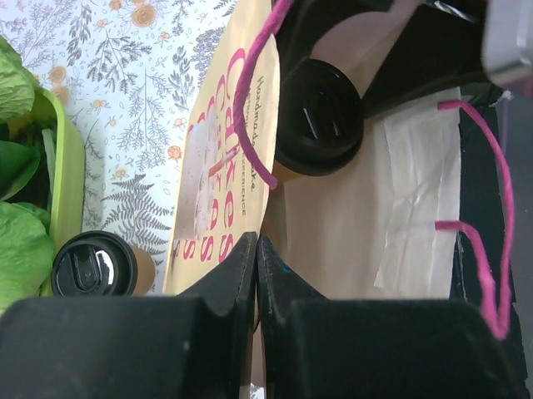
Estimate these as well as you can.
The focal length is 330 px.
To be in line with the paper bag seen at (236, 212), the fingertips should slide 1.1 centimetres to the left.
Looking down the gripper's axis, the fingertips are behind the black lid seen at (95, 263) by 7.6 centimetres.
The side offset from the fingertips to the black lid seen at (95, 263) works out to 16.3 centimetres to the left.
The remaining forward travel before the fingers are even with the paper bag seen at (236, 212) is 1.9 centimetres.
